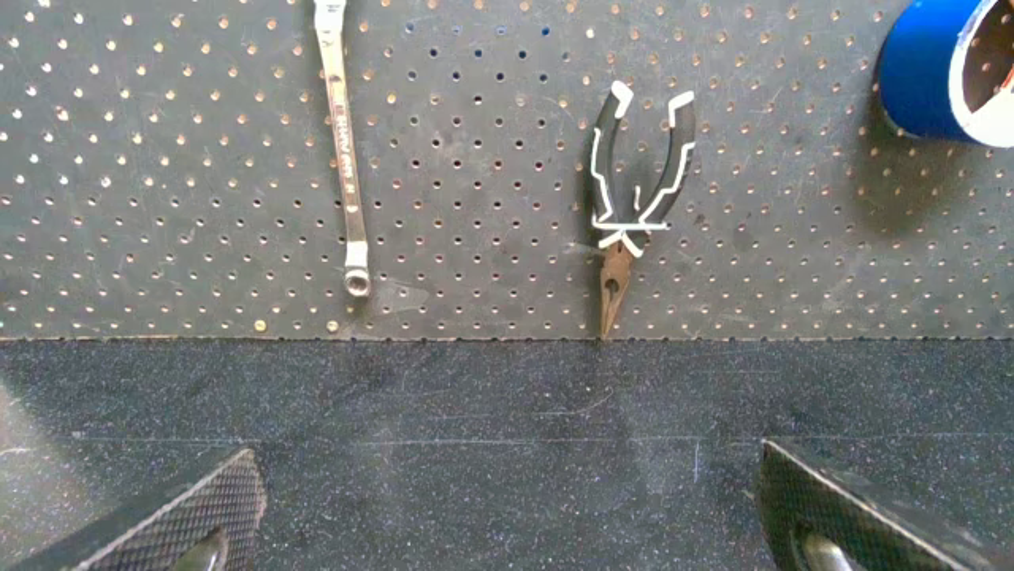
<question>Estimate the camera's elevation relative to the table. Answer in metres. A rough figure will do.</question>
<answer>It's 0.23 meters up.</answer>
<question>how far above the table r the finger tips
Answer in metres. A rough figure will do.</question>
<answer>I'd estimate 0.15 meters.</answer>
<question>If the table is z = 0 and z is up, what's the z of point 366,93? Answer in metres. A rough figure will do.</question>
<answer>It's 0.17 meters up.</answer>
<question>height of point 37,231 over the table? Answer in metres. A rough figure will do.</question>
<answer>It's 0.08 meters up.</answer>
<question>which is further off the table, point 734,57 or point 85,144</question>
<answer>It's point 734,57.</answer>
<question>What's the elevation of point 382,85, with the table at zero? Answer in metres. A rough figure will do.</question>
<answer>It's 0.17 meters up.</answer>
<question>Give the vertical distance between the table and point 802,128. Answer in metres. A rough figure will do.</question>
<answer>Its height is 0.15 meters.</answer>
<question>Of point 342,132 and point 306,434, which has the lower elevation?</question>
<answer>It's point 306,434.</answer>
